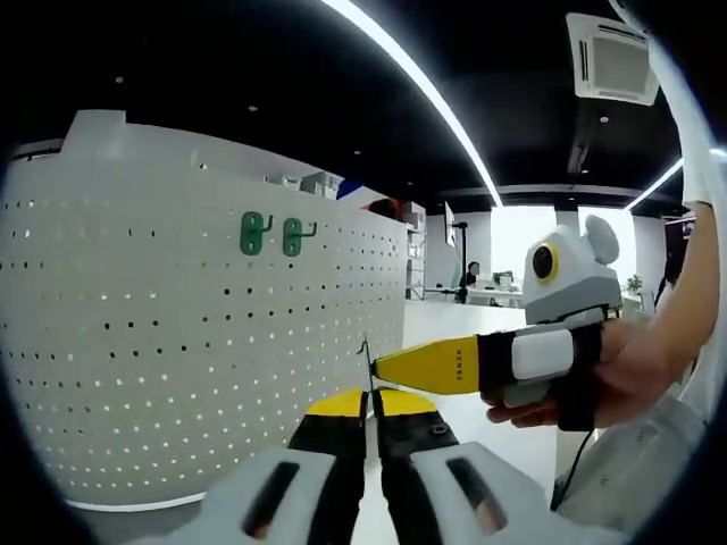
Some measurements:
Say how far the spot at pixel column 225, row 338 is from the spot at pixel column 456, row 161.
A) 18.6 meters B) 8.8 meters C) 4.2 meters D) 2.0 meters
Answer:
C
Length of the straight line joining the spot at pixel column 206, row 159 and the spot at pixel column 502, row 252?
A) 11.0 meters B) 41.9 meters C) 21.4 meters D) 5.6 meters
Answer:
D
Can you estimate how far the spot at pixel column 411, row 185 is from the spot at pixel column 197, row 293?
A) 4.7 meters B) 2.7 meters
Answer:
A
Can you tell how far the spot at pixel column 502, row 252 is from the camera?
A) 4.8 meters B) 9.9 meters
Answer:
A
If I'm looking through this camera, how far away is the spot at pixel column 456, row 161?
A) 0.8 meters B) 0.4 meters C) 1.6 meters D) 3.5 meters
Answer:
D
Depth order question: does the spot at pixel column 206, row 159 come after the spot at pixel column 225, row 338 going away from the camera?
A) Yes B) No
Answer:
A
